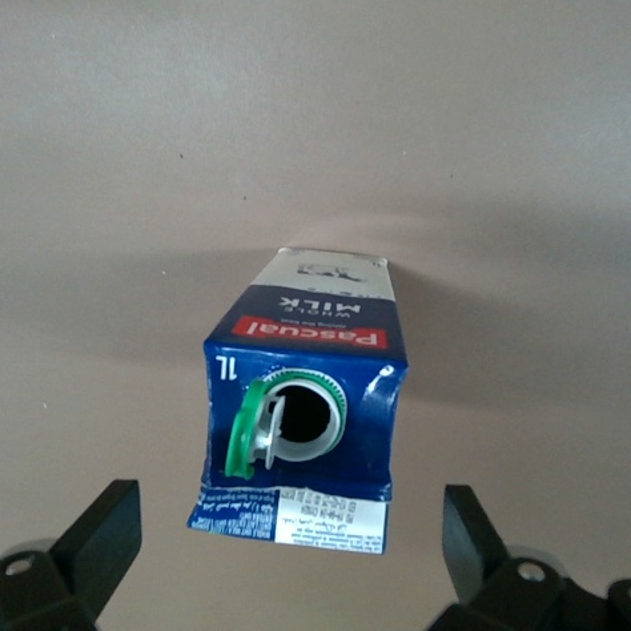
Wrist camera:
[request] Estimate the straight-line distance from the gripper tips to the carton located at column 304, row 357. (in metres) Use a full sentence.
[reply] The carton is located 0.050 m from the end effector's fingertips.
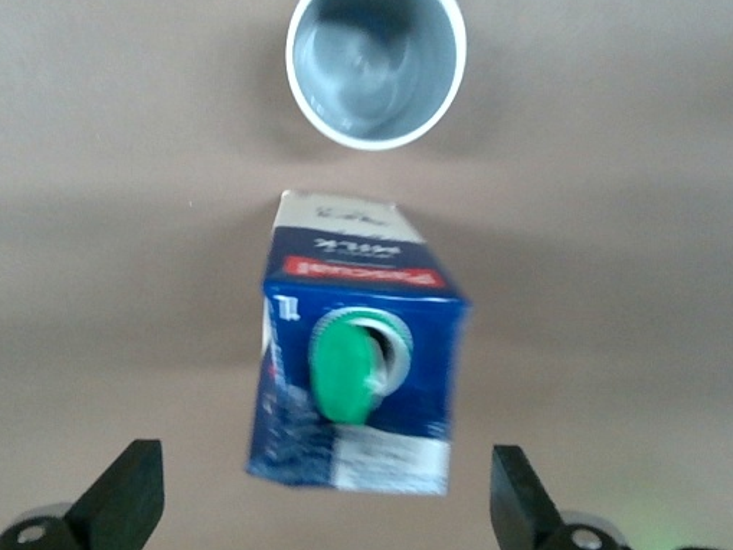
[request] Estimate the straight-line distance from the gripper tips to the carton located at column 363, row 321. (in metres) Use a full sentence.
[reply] The carton is located 0.047 m from the end effector's fingertips.
